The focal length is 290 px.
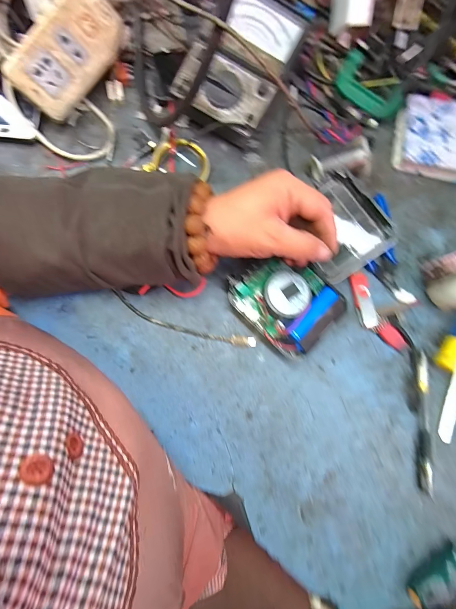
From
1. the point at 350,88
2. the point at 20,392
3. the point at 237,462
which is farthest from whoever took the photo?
the point at 350,88

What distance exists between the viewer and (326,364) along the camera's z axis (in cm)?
33.5

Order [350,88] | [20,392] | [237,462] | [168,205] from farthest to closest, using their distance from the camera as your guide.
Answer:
[350,88], [237,462], [168,205], [20,392]

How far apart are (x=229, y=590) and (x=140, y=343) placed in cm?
123.8

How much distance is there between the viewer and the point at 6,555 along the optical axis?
0.405ft

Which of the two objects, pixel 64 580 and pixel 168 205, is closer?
pixel 64 580

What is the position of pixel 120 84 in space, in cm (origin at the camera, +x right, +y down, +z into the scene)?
(-14.5, -29.6, 39.4)

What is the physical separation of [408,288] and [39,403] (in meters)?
0.390

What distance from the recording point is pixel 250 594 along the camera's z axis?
1.033 meters

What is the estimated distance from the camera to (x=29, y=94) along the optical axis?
0.347 meters

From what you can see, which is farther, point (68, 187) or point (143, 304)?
point (143, 304)

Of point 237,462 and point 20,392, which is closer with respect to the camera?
point 20,392

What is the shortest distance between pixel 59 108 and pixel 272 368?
0.404m

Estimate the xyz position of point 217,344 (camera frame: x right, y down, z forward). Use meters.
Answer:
(-0.012, 0.046, 0.335)

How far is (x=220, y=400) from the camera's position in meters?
0.321

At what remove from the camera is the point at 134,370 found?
32.6 centimetres

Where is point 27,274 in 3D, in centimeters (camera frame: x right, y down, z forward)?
(-19.1, -2.8, 27.7)

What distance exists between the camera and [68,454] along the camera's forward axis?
17.4cm

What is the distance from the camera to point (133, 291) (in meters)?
0.340

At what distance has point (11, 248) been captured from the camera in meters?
0.255

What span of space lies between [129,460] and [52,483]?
0.185ft

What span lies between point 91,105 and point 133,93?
5.8 cm
